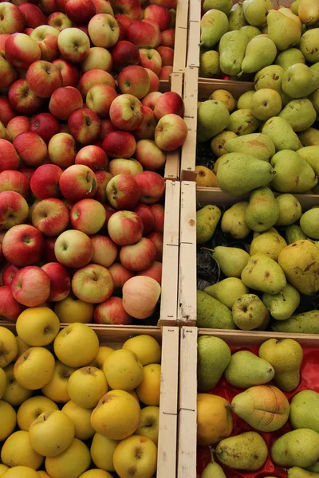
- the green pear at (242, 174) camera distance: 1.12 m
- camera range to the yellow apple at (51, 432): 0.88 m
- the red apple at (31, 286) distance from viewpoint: 0.99 m
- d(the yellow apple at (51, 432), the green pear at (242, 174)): 0.57 m
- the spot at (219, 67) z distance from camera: 1.43 m
